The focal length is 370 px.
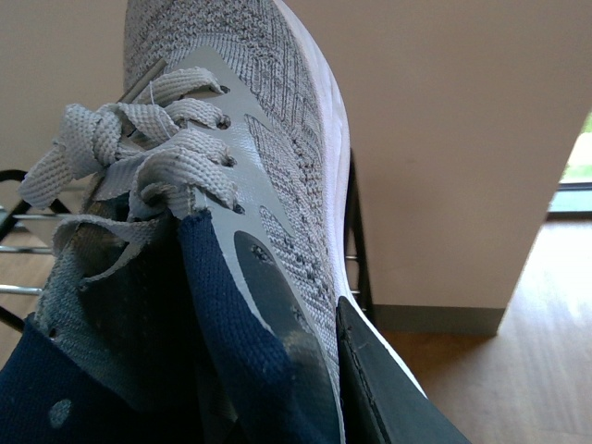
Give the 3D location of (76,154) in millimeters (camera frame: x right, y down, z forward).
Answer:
(-52, -17, 86)

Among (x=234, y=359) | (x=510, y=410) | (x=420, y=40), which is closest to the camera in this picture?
(x=234, y=359)

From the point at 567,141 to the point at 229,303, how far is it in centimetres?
46.4

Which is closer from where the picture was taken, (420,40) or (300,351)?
(300,351)

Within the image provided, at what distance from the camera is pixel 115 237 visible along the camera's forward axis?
0.08m

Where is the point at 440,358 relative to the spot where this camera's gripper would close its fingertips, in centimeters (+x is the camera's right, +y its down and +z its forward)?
(29.0, 25.0, 65.3)

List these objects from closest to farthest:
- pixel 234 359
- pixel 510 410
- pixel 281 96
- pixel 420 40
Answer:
pixel 234 359 < pixel 281 96 < pixel 420 40 < pixel 510 410

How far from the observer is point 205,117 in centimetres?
8.8

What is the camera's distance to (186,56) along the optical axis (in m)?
0.12

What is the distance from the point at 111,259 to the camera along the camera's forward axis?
0.259 feet

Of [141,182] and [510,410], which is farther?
[510,410]

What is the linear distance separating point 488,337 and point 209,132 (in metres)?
0.83

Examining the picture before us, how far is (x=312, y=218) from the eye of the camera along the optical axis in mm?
94

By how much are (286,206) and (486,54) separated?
1.136ft

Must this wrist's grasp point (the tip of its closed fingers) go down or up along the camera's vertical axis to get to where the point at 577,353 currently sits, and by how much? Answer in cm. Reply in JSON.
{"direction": "down", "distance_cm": 22.5}

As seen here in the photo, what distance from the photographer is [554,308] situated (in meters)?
0.77

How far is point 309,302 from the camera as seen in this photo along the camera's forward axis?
0.255 feet

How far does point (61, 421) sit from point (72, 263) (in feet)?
0.11

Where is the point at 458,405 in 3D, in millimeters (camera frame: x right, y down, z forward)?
(305, 337, 686)

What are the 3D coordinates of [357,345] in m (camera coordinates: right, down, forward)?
(0.013, 0.025, 0.076)

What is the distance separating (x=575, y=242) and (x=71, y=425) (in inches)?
41.68

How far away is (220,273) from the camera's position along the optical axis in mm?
64

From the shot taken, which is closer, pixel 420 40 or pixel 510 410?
pixel 420 40

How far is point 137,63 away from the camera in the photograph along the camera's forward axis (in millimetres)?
139

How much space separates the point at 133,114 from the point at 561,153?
46.7cm

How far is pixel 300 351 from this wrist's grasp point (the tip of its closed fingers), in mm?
39

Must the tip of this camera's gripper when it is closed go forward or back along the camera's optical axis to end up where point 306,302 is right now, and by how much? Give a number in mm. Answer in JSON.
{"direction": "back", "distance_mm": 23}
